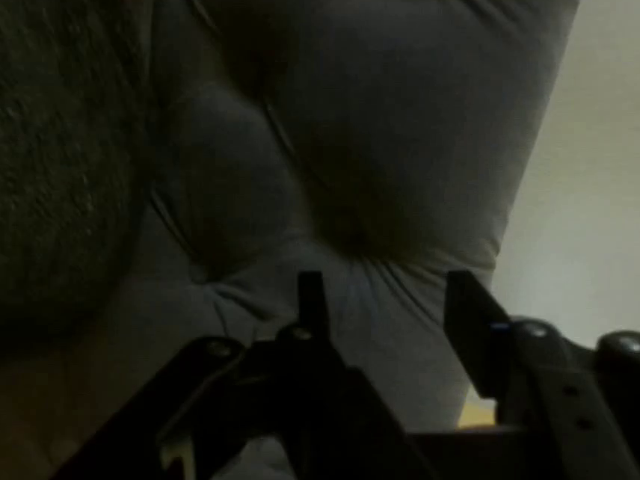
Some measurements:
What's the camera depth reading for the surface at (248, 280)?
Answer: 0.388 metres
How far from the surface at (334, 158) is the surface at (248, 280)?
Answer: 0.108 metres
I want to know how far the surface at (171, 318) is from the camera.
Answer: 0.388 metres
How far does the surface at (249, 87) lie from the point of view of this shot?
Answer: 0.373 metres
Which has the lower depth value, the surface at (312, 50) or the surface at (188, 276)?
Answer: The surface at (312, 50)
